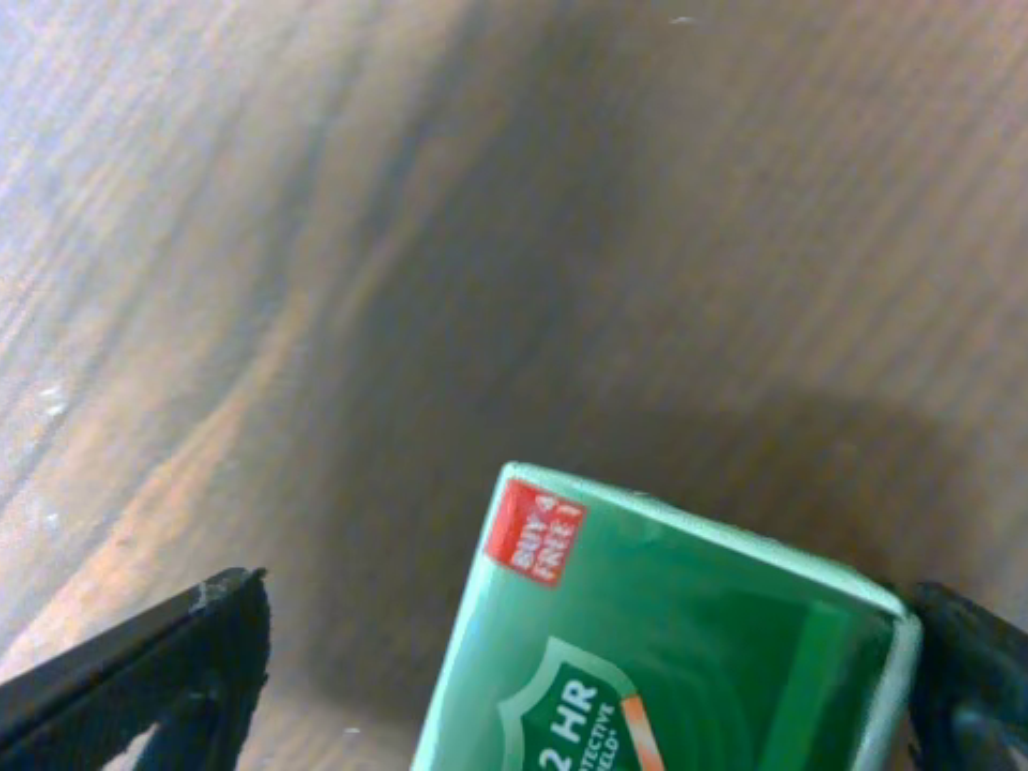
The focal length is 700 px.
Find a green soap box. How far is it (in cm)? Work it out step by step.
Pixel: (675, 645)
Edges: (459, 612), (895, 731)
Apparent span = √((895 − 459)² + (731 − 612)²) = 452 px
Physical span ≈ 5.2 cm
Distance from the camera = focal length × physical span / apparent span = 700 × 5.2 / 452 = 8.1 cm
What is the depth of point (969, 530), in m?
0.10
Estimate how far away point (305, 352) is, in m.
0.14
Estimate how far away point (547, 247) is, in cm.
12.8
